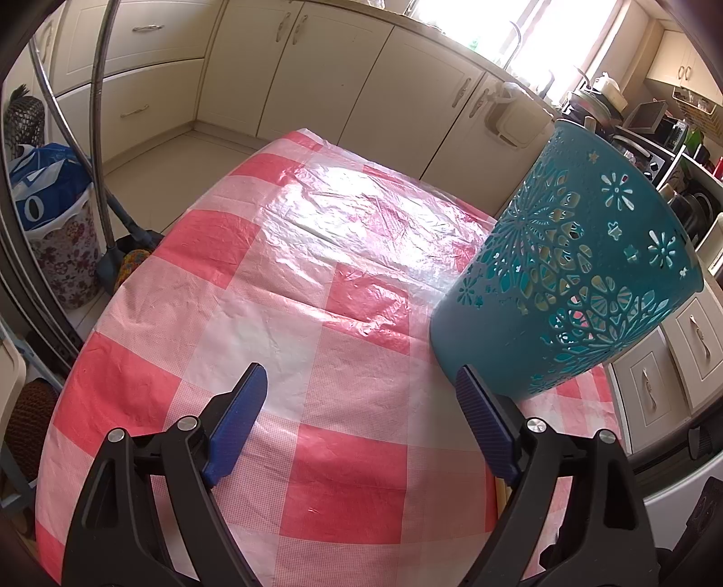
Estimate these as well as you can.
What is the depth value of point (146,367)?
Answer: 3.7 in or so.
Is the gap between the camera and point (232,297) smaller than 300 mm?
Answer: yes
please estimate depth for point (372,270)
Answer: About 8.0 in from the camera.
